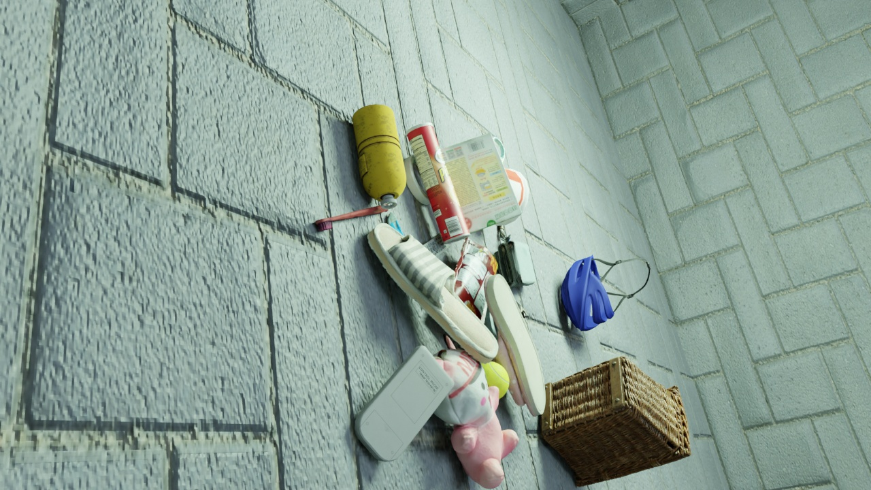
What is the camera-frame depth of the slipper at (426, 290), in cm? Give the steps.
Edge pixels: (371, 230), (497, 354)
Physical size across the view ≈ 27.0 cm
Size in pixels = √((497 - 371)² + (354 - 230)²) = 177 px
Focal length ≈ 620 px
Depth = focal length · physical size / size in pixels = 620 · 27.0 / 177 = 94.6 cm
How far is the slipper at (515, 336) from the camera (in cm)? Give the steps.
Edge pixels: (489, 276), (539, 415)
Physical size across the view ≈ 26.2 cm
Size in pixels = √((539 - 489)² + (415 - 276)²) = 148 px
Depth = focal length · physical size / size in pixels = 620 · 26.2 / 148 = 109.8 cm
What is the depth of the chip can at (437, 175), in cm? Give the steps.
Edge pixels: (417, 125), (456, 240)
Physical size across the view ≈ 21.8 cm
Size in pixels = √((456 - 417)² + (240 - 125)²) = 121 px
Depth = focal length · physical size / size in pixels = 620 · 21.8 / 121 = 111.7 cm
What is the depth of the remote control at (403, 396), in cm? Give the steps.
Edge pixels: (440, 366), (366, 448)
Physical size across the view ≈ 14.4 cm
Size in pixels = √((440 - 366)² + (448 - 366)²) = 110 px
Depth = focal length · physical size / size in pixels = 620 · 14.4 / 110 = 81.2 cm
